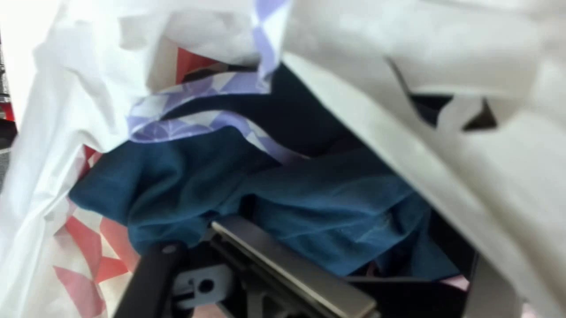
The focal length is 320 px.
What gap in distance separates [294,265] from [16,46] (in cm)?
23.1

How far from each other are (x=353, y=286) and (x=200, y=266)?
5.0 cm

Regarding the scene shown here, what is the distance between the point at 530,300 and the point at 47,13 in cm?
26.5

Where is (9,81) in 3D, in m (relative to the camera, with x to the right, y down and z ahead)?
(-0.180, -0.052, 0.212)

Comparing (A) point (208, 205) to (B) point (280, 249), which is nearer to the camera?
(B) point (280, 249)

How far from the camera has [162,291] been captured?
3.24 inches

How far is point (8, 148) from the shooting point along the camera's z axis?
0.857 feet

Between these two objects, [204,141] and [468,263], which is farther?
[204,141]

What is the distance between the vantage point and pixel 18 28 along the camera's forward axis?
0.659 feet

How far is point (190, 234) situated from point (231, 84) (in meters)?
0.080

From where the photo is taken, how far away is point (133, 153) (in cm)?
17.2

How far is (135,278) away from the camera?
87 millimetres

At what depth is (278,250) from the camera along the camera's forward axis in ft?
0.314

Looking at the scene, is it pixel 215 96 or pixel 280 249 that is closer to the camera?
pixel 280 249

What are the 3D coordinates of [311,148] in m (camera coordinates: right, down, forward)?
(0.013, -0.006, 0.160)

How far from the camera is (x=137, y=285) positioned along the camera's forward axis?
0.278 feet

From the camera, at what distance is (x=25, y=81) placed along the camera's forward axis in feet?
0.690
